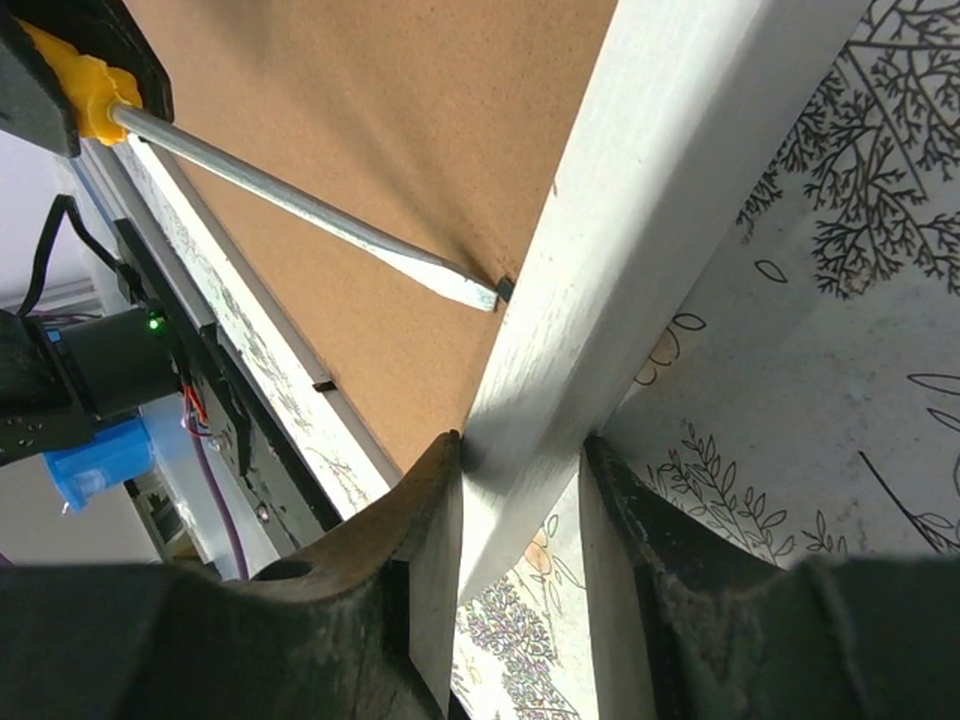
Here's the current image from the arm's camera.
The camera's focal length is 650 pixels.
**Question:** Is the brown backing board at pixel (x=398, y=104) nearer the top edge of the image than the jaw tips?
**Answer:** Yes.

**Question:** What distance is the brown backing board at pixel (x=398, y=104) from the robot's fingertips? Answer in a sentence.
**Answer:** The separation between the fingertips and the brown backing board at pixel (x=398, y=104) measures 7.7 cm.

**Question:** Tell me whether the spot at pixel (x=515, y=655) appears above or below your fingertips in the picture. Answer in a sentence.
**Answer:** In the picture, the spot at pixel (x=515, y=655) is below the fingertips.

